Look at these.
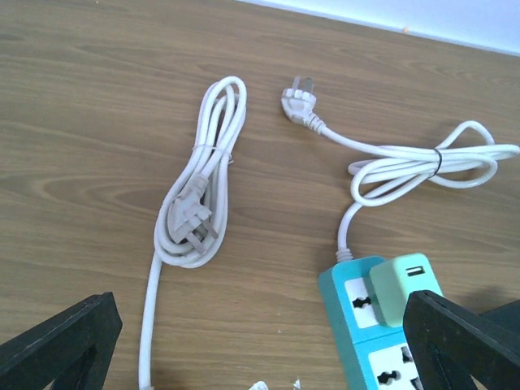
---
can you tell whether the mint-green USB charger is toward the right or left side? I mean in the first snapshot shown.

Right.

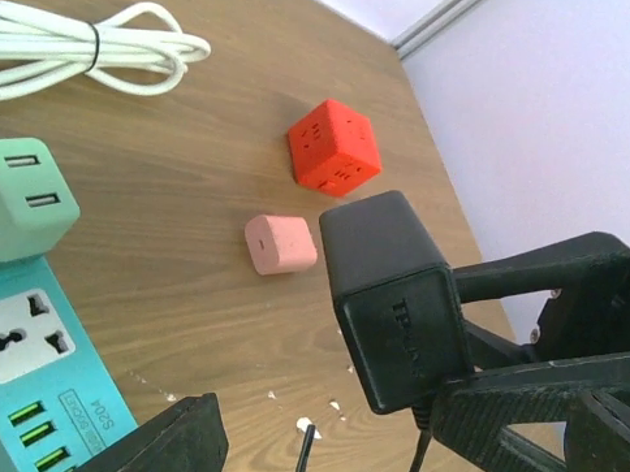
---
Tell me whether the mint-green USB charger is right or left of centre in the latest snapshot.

Left.

